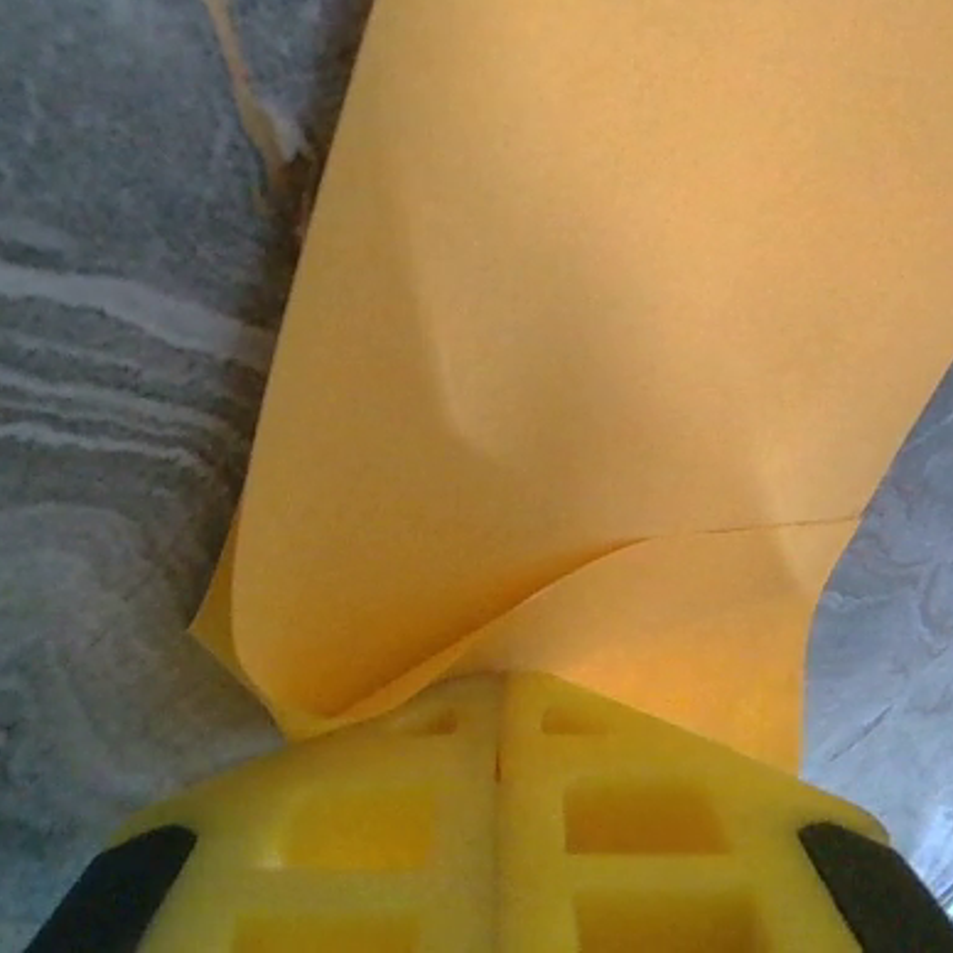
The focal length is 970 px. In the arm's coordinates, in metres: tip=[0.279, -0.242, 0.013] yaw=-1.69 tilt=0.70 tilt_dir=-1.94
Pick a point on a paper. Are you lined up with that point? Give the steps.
Paper: pixel (740, 67)
Going straight down, the gripper lands at: (480, 716)
Gap right in the image ≈ 0.022 m
Gap up in the image ≈ 0.059 m
Image right, in the arm's axes = (cos(yaw), sin(yaw)) = (cos(-1.69), sin(-1.69)) = (-0.119, -0.993)
Image up, in the arm's axes = (-sin(yaw), cos(yaw)) = (0.993, -0.119)
Move = gap right · image right + gap up · image up = 0.022 · (-0.119, -0.993) + 0.059 · (0.993, -0.119) = (0.056, -0.029) m
Goal = tip + move = (0.279, -0.242) + (0.056, -0.029) = (0.335, -0.271) m
Distance to move = √(0.056² + (-0.029)²) = 0.063 m
Lined up (within 0.02 m)? 0.063 ≥ 0.02, so no
